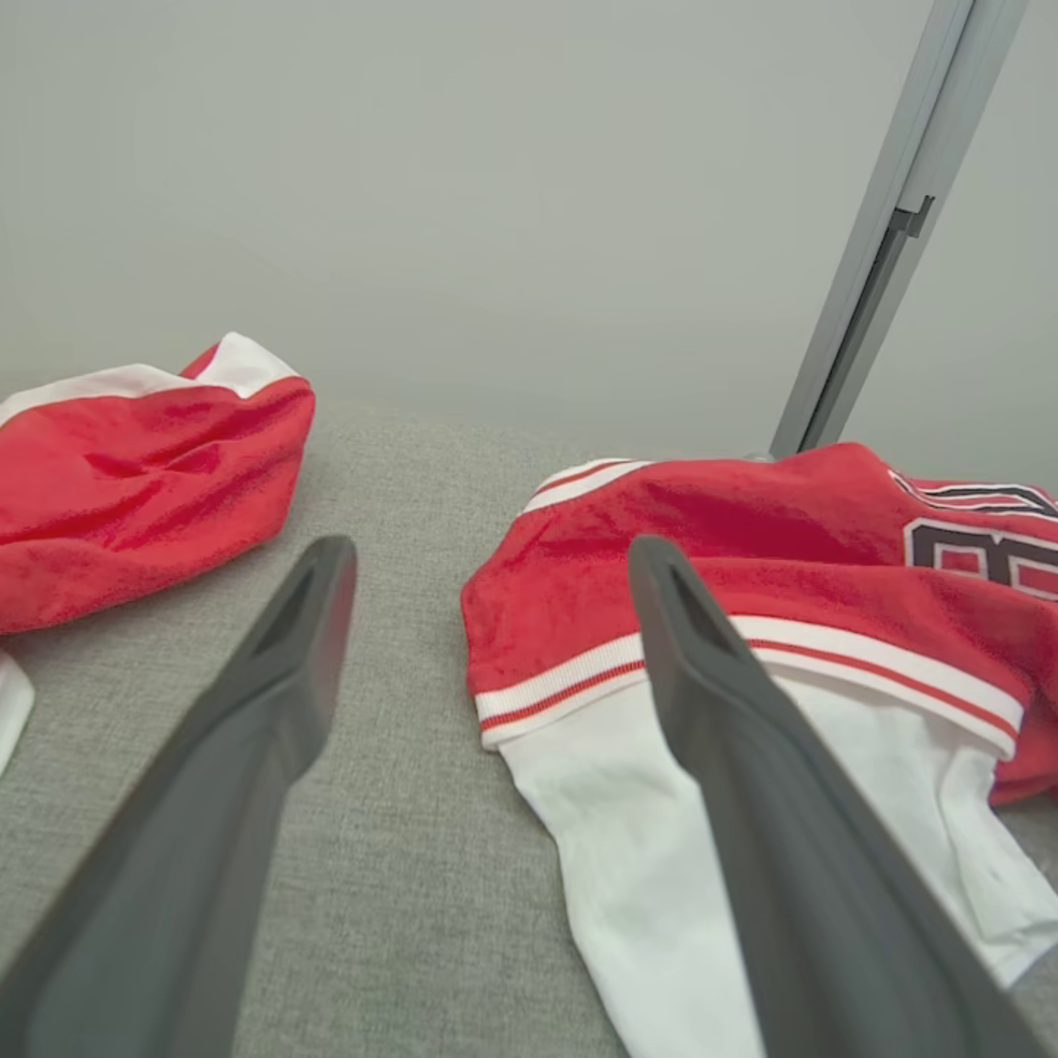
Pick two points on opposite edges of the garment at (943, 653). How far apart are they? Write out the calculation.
Actual size: about 13.6 cm
Opposite edges: (899, 477), (1022, 969)
Apparent size = sqrt((1022 - 899)^2 + (969 - 477)^2) = 507 px
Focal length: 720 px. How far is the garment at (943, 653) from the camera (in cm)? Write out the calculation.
Depth = focal length * actual size / apparent size = 720 * 13.6 / 507 = 19.3 cm
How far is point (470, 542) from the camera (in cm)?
30.3
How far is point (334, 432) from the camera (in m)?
0.378
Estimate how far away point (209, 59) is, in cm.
60.2
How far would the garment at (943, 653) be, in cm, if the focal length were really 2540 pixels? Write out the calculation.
Depth = focal length * actual size / apparent size = 2540 * 13.6 / 507 = 68.1 cm
